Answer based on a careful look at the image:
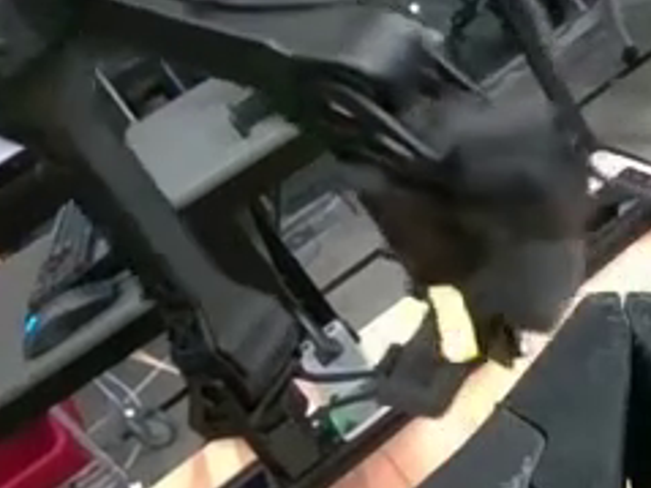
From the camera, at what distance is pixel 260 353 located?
0.675 metres

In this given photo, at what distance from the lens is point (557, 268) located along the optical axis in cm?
49.2

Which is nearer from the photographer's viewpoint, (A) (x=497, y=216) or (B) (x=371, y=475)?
(A) (x=497, y=216)

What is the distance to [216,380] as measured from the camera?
0.666m

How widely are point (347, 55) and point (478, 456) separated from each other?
1.353 feet

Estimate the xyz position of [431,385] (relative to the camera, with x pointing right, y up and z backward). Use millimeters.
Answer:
(68, -89, -567)

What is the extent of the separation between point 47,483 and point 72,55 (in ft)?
6.854

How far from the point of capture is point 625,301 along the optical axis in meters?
0.097

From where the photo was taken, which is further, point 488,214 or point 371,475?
point 371,475

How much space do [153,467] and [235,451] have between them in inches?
72.06

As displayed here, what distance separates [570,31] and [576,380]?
11.751ft

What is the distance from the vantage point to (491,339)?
1.833ft

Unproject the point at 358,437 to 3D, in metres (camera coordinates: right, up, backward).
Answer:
(0.030, -0.153, -0.733)

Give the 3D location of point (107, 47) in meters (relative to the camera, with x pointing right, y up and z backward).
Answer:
(-0.119, 0.112, -0.541)

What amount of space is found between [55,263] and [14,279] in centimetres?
21.5

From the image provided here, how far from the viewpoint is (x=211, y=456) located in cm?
87.0

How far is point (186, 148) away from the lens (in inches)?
52.20

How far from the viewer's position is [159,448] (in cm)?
265.6

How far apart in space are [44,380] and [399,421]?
22.36 inches

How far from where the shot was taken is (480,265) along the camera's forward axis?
49.7cm
